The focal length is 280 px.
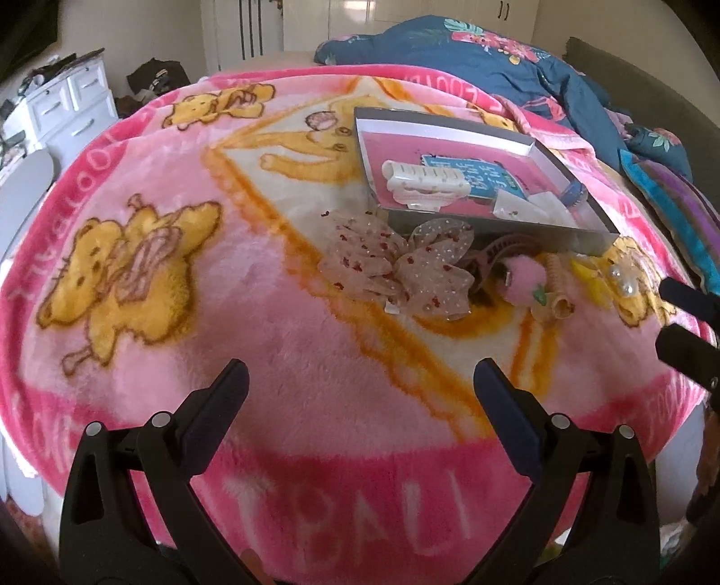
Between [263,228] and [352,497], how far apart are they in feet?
0.65

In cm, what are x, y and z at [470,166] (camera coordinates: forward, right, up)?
(30.0, 13.6, 14.9)

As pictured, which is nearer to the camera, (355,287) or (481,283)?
(355,287)

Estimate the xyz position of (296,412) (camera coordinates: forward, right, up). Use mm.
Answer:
(130, -32, -65)

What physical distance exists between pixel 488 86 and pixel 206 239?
0.62 meters

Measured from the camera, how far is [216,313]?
0.16 m

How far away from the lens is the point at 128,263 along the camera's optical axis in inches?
6.99

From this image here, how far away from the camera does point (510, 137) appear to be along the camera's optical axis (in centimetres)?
34.4

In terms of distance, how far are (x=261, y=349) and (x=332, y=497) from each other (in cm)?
9.0

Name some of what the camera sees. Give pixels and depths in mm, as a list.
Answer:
- pink bear blanket (225, 315): 158 mm

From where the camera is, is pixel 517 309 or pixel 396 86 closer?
pixel 517 309

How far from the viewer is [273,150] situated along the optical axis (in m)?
0.29

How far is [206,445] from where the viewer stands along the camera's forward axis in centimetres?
6.6

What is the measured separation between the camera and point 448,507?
0.347 feet

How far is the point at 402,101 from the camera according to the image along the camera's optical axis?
441 millimetres

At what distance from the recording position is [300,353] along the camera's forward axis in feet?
0.49

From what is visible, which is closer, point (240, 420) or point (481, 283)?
point (240, 420)

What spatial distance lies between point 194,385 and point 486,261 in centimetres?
19.5
